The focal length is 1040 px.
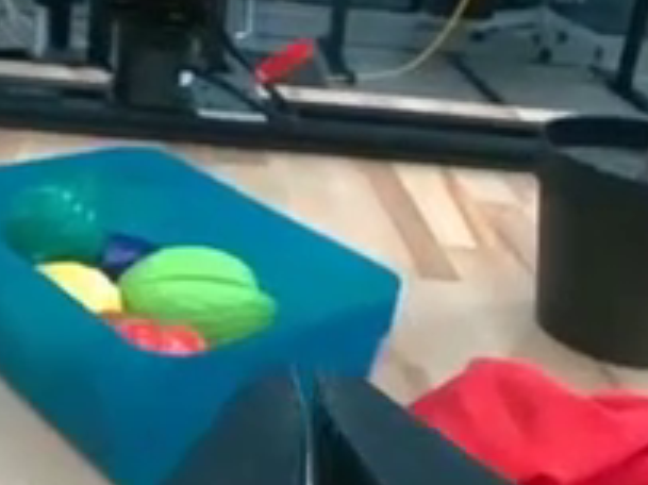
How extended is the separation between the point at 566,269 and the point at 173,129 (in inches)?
12.97

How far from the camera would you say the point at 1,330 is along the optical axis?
1.365 feet

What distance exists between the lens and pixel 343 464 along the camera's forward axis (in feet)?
0.288

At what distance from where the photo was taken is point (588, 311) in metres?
0.521

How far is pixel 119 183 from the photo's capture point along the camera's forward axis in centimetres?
49.6

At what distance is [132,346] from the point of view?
342 mm

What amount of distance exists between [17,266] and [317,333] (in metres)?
0.117

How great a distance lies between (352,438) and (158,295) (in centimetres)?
35.9

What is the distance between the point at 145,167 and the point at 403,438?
42.9cm

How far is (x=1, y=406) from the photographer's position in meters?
0.412

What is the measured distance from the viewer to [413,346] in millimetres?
516

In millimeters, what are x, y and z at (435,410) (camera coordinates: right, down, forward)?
(36, 56, 352)

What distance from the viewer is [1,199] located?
0.463 metres

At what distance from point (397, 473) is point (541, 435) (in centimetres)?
25.1

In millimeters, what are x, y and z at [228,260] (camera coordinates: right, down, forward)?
(-43, 8, 457)

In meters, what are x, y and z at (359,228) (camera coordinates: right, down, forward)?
(0.020, -0.009, 0.646)

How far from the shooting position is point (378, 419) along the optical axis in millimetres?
92
